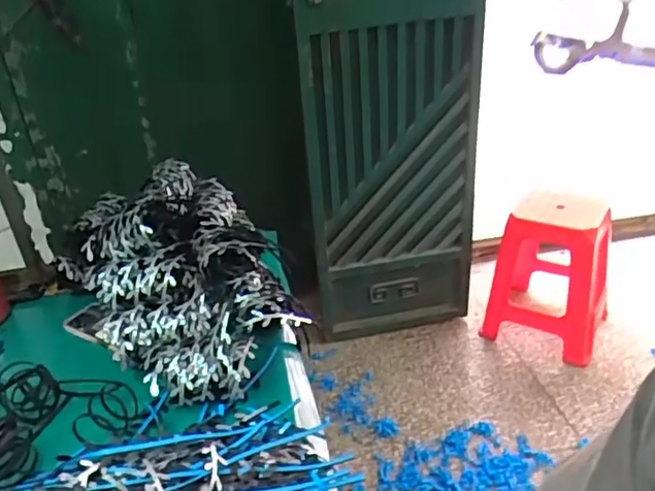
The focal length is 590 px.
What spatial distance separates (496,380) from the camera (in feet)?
6.196

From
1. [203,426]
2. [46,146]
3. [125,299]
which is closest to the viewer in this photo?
[203,426]

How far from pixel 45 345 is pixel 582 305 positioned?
5.195ft

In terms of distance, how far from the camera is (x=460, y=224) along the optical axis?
1.961m

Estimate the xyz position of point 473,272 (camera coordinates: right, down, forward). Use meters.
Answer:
(0.560, 0.105, 2.284)

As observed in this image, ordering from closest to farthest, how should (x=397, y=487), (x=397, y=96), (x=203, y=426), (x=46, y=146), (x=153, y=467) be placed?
1. (x=153, y=467)
2. (x=203, y=426)
3. (x=397, y=487)
4. (x=46, y=146)
5. (x=397, y=96)

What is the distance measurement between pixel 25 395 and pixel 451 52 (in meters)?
1.503

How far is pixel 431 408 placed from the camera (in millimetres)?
1790

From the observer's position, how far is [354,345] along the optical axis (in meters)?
2.040

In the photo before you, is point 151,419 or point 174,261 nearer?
point 151,419

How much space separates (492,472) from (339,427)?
16.73 inches

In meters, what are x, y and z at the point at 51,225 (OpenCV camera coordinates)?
(-0.922, -0.067, 1.925)

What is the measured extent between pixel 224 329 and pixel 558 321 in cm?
138.9

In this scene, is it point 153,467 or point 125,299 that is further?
point 125,299

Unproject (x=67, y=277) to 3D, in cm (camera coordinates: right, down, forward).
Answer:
(-46.9, 5.9, 104.3)

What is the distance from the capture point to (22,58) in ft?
5.458

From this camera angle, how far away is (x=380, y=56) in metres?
1.891

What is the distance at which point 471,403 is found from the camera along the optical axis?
179.5 centimetres

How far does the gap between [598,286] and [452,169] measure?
0.615 metres

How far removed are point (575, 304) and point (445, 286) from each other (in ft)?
1.339

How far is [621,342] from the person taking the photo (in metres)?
2.045

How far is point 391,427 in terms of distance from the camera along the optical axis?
1708 millimetres

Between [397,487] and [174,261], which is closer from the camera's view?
[174,261]
